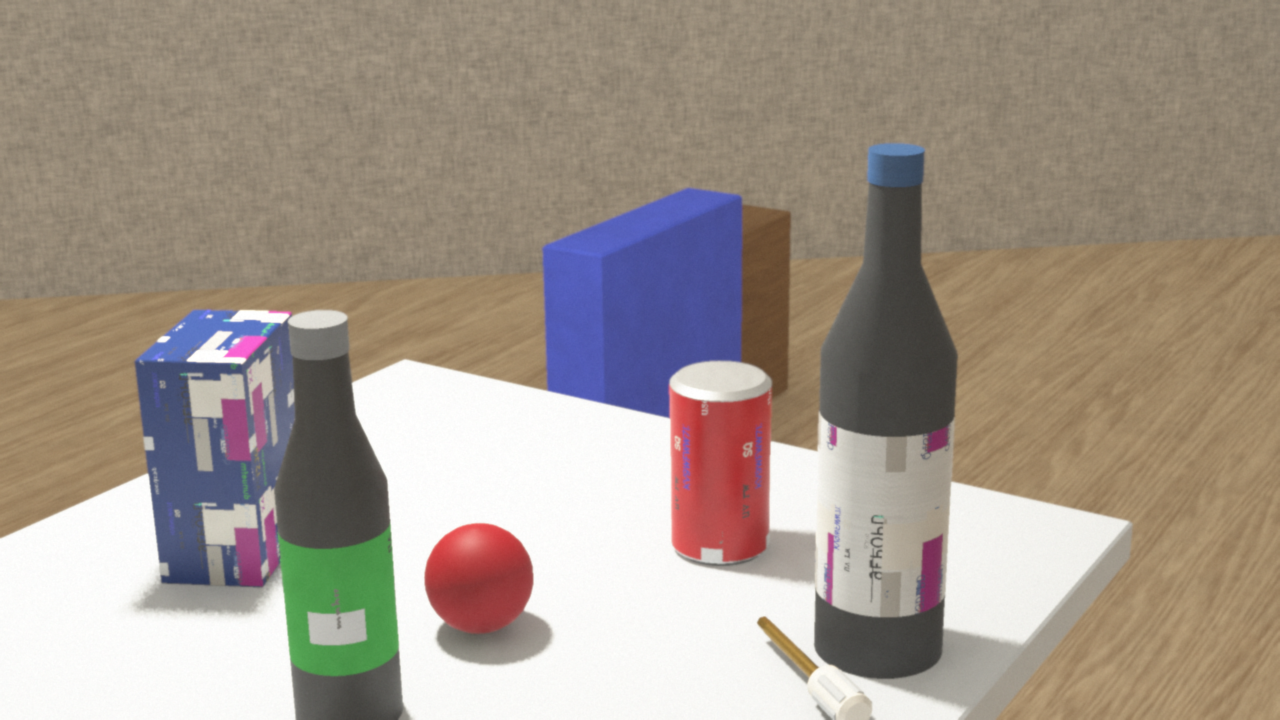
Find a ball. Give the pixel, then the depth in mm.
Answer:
(478,578), 1000 mm

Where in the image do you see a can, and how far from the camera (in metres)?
(720, 462), 1.088 metres

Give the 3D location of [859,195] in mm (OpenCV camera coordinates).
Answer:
(596, -447, 4627)

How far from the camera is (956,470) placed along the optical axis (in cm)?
328.8

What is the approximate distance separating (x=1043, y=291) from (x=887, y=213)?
3.566 meters

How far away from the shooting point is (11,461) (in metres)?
3.393

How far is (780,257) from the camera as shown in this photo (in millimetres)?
3573

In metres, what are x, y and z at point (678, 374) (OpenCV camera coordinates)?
(0.025, 0.009, 1.108)

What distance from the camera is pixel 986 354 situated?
391.4cm

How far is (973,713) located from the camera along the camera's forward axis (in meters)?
0.953

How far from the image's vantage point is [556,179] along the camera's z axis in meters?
4.502

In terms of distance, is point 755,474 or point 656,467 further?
point 656,467

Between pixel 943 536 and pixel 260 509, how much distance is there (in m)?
0.431

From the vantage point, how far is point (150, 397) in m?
1.059

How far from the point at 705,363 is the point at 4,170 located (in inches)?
142.29

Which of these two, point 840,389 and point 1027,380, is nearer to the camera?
point 840,389

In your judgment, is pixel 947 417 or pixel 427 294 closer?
pixel 947 417

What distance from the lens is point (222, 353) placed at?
1061 mm

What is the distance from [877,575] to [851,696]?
7.4cm
